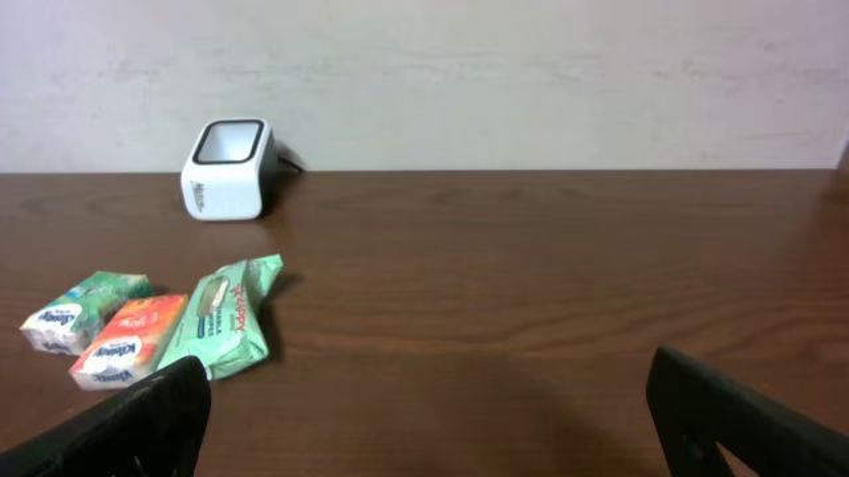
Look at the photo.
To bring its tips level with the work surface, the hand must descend 6.1 inches.
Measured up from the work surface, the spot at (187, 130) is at 2.6 inches.
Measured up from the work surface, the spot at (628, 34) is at 6.6 inches.
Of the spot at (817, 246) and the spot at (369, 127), the spot at (369, 127) is higher.
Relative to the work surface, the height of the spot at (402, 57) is 5.9 inches.
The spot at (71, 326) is 1.2 inches above the work surface.
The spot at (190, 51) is 6.5 inches above the work surface.
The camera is 9.2 inches above the work surface.
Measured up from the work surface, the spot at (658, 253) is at 0.0 inches.
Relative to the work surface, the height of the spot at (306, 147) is 1.5 inches.
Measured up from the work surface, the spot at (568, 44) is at 6.3 inches.
